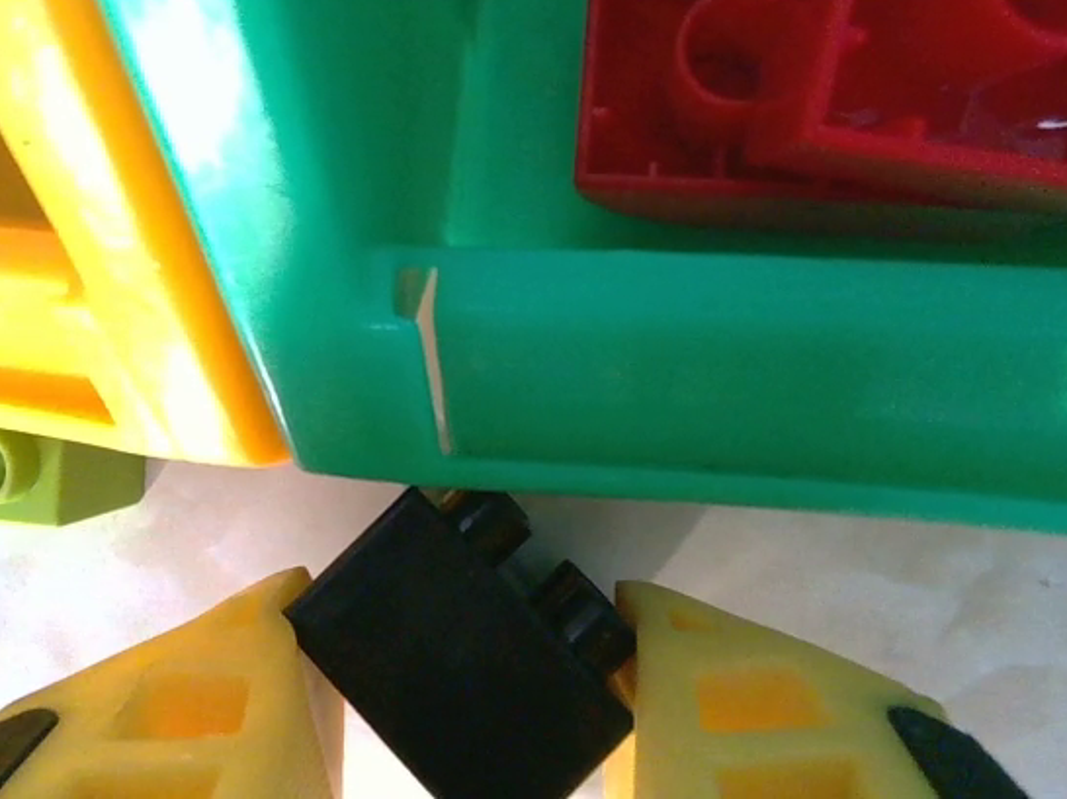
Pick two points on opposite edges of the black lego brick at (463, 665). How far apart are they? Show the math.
Physical size ≈ 2.7 cm
Endpoints: (383, 741), (569, 565)
Size in the image = √((569 - 383)² + (741 - 565)²) = 256 px
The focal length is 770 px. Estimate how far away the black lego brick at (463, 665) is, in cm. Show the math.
Distance = focal length · physical size / size in the image = 770 · 2.7 / 256 = 8.1 cm
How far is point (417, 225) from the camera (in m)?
0.074
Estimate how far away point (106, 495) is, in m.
0.108
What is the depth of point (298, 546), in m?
0.112
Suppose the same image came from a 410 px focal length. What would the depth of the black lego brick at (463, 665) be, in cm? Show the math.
Distance = focal length · physical size / size in the image = 410 · 2.7 / 256 = 4.3 cm
